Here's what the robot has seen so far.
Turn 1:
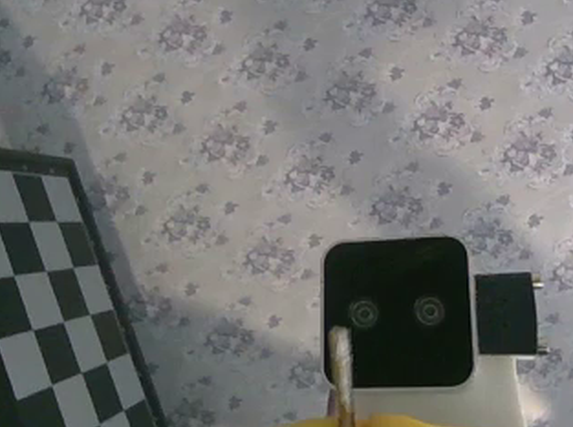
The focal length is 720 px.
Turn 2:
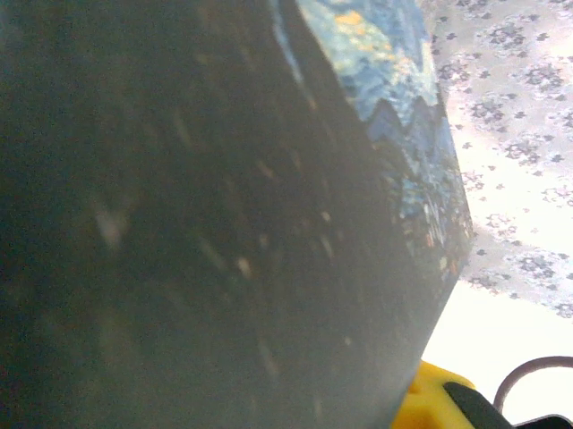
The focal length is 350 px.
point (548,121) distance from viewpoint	535mm
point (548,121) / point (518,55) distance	114mm
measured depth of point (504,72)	557mm
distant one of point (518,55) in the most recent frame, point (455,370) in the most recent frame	point (455,370) in the most recent frame
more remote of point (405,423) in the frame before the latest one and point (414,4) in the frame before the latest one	point (414,4) in the frame before the latest one
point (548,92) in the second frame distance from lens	532mm
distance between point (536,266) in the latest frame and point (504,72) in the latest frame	317mm
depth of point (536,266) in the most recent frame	562mm
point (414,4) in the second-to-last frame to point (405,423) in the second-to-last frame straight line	616mm
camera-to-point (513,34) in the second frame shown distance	546mm
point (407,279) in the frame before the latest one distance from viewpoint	199mm
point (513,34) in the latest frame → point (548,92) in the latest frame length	107mm
